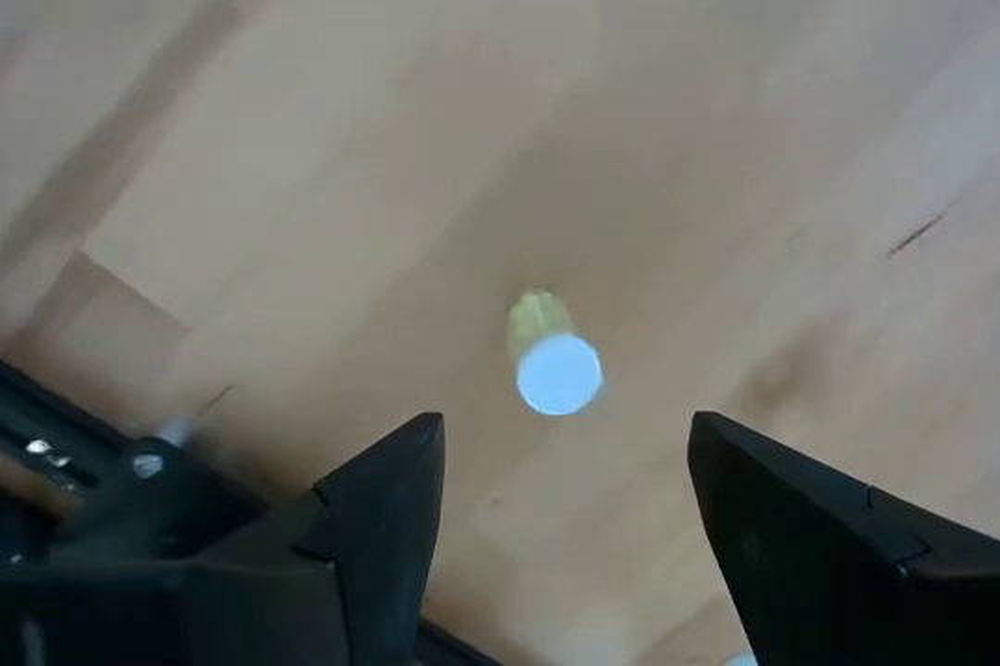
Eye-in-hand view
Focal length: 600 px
whats the distance to the yellowish bottle from the gripper fingers -> About 8.4 cm straight-line.
